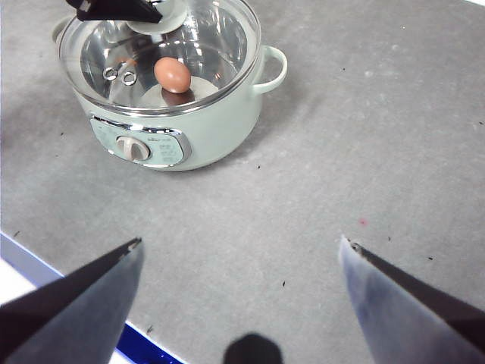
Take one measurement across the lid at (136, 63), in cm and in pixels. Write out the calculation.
Physical size ≈ 22.5 cm
Opposite edges: (68, 76), (259, 40)
Apparent size = sqrt((259 - 68)^2 + (76 - 40)^2) = 194 px
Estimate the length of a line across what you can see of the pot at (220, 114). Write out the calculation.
Physical size ≈ 23.3 cm
Opposite edges: (71, 86), (278, 86)
Apparent size = 278 - 71 = 207 px
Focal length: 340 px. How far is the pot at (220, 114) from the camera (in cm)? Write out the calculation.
Depth = focal length * physical size / apparent size = 340 * 23.3 / 207 = 38.3 cm
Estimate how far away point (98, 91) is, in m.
0.42
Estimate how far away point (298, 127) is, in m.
0.52
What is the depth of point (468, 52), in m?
0.59
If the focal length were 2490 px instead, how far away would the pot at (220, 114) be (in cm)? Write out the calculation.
Depth = focal length * physical size / apparent size = 2490 * 23.3 / 207 = 280.3 cm
